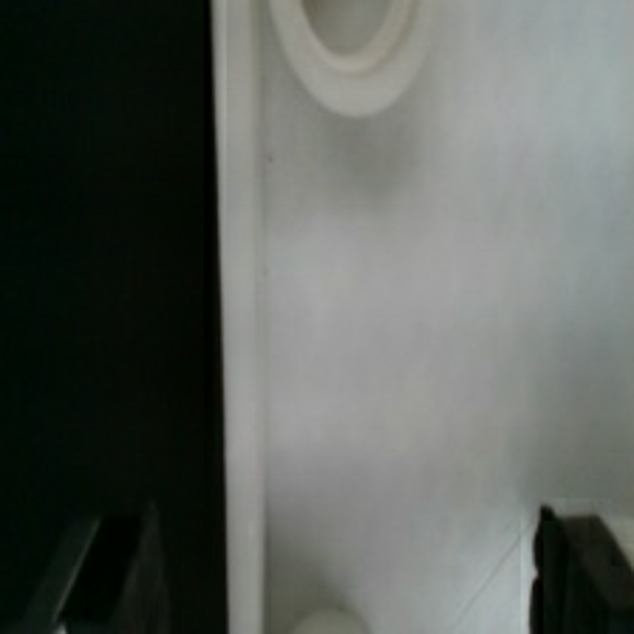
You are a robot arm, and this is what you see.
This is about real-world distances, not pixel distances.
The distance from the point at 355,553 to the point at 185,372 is 2 inches.
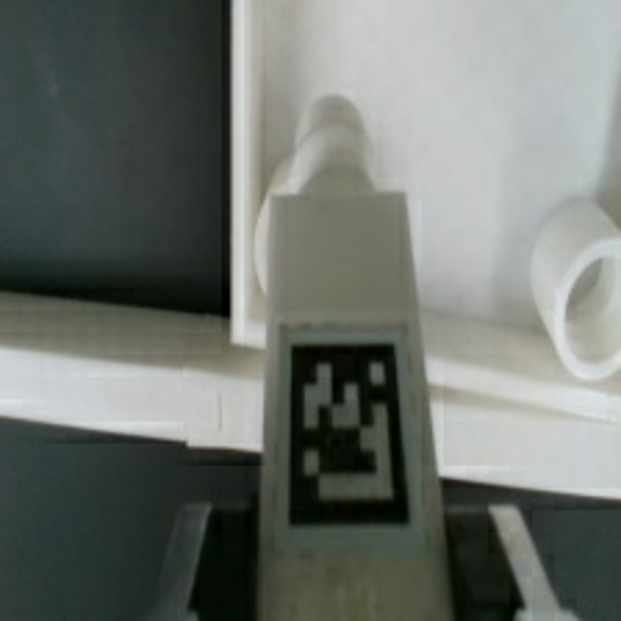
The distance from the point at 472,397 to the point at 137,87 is 6 inches.
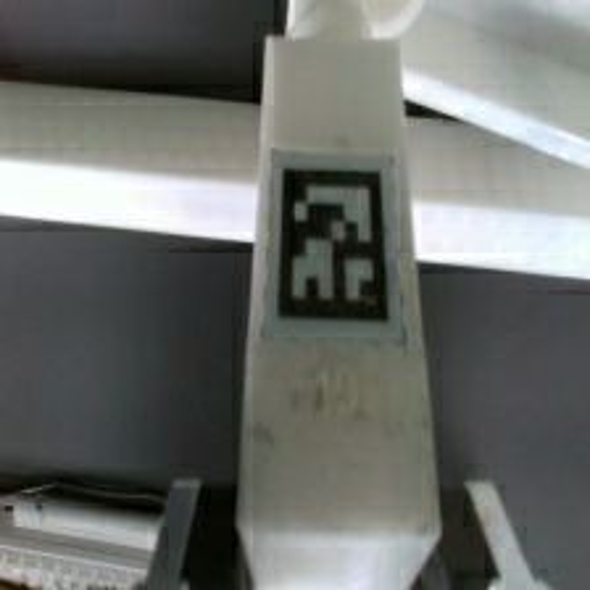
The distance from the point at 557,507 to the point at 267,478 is 14 inches.
